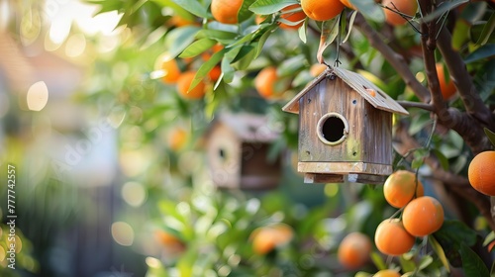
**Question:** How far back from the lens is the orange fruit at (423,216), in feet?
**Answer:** 5 ft

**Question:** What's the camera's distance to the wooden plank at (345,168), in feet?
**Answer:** 5 ft

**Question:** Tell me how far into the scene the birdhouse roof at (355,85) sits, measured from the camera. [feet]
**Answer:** 5 ft

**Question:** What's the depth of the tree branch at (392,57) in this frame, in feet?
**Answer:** 6 ft

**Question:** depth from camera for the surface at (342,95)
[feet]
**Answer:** 5 ft

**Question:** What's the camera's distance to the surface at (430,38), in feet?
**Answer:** 5 ft

